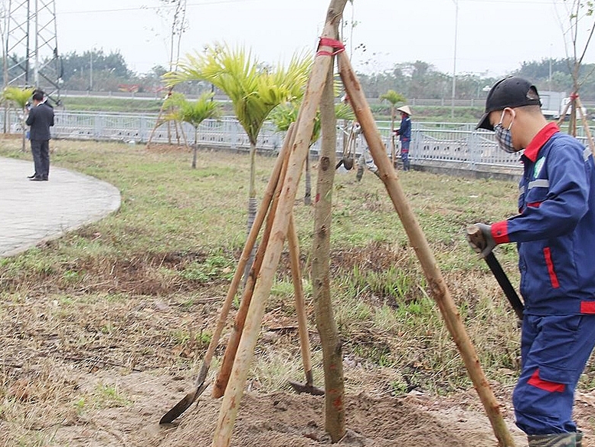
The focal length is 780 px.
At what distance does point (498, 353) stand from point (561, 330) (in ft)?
6.56

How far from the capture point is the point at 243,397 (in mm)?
3982

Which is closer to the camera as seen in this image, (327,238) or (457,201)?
(327,238)

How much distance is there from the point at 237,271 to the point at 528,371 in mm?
1355

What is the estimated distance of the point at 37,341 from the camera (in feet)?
16.3

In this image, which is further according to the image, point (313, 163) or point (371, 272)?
point (313, 163)

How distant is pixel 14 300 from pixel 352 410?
305cm

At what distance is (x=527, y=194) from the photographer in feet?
10.2

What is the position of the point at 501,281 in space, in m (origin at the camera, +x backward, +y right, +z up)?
(-3.35, 0.87, -0.25)

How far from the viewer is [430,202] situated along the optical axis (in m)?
12.4

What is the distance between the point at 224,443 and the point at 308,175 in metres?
9.84

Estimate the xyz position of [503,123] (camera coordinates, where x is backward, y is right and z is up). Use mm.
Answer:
(-3253, 855, 417)

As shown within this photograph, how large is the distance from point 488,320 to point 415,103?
1781 inches

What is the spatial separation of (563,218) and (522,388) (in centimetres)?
73

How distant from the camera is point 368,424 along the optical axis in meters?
3.79

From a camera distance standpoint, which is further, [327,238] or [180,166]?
[180,166]

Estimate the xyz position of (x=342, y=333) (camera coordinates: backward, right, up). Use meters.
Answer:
(-5.37, 0.31, -0.76)

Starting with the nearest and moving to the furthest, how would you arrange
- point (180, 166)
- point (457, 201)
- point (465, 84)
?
point (457, 201) < point (180, 166) < point (465, 84)

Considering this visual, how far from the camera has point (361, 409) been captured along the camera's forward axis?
394 cm

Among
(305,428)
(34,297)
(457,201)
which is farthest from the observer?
(457,201)

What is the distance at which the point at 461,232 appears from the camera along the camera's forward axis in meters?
9.25

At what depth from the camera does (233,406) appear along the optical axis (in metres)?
2.90

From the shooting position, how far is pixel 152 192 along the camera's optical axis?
12.8 meters
